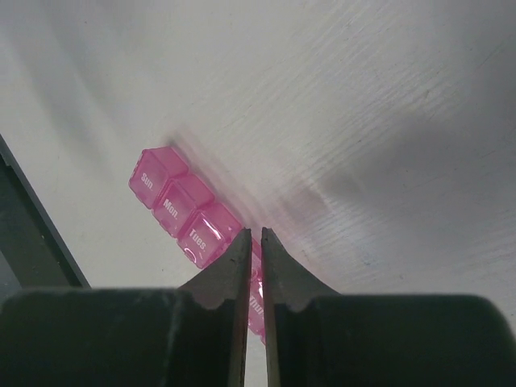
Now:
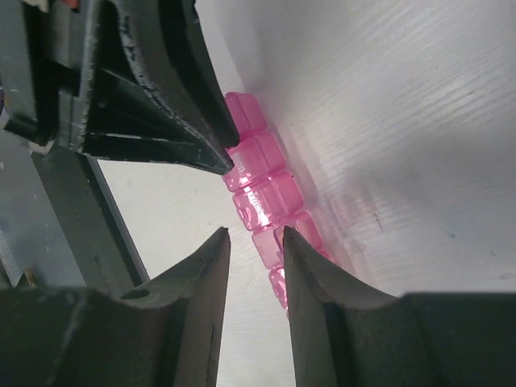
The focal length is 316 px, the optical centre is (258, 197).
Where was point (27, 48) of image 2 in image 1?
out of view
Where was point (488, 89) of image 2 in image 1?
[370, 137]
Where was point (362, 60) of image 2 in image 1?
[268, 116]
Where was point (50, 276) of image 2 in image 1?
hidden
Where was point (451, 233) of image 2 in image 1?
[365, 262]
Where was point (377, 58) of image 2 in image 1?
[280, 113]
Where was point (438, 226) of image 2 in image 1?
[354, 256]
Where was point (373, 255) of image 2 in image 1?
hidden
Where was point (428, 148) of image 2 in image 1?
[334, 190]
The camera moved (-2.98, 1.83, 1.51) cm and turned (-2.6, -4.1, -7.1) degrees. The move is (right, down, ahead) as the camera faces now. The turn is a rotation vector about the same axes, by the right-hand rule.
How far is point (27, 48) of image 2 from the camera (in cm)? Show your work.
Match in image 1: out of view, so can't triangulate
Depth ≈ 9.5 cm
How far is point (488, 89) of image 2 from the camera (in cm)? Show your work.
Match in image 1: (370, 137)
Lens distortion: small
With the camera's turn undone = (370, 137) rotated by (2.6, 4.1, 7.1) degrees = (405, 136)
Disparity in x = 405 - 488 = -83 px
Pixels from centre = 405 - 258 = 147 px
Depth = (focal length * move right - pixels from centre * move ahead) / disparity = (316 * (-2.98) - 147 * 1.51) / (-83) = (-941.68 - 221.97) / (-83) = -1163.65 / (-83) = 14.0 cm
